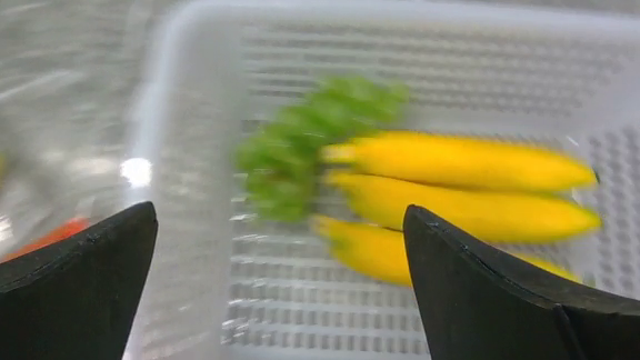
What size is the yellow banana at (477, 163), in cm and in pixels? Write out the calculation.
Physical span ≈ 18.7 cm
Opposite edges: (324, 148), (594, 175)
Apparent span = √((594 - 324)² + (175 - 148)²) = 271 px
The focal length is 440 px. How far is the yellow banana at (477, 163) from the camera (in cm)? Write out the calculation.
Depth = focal length × physical span / apparent span = 440 × 18.7 / 271 = 30.4 cm
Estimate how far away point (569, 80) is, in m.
0.30
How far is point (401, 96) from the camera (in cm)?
32.7
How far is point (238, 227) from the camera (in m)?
0.33
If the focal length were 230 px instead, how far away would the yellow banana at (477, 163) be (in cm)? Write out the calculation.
Depth = focal length × physical span / apparent span = 230 × 18.7 / 271 = 15.9 cm
